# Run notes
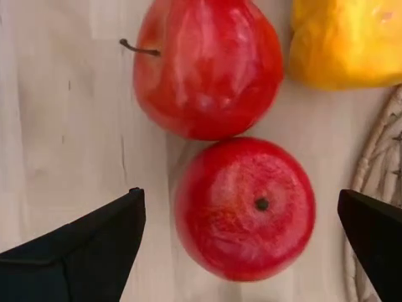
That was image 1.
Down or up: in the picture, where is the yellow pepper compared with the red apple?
up
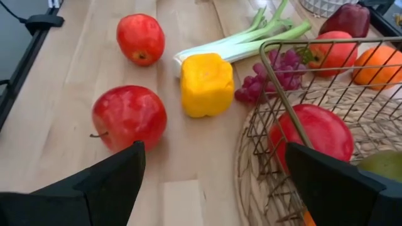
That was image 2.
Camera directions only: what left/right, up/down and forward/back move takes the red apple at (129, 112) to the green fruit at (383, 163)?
right 10 inches, down 2 inches and back 0 inches
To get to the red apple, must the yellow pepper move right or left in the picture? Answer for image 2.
left
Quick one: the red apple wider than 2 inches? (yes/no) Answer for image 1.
yes
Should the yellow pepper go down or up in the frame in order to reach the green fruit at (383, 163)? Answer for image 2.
down
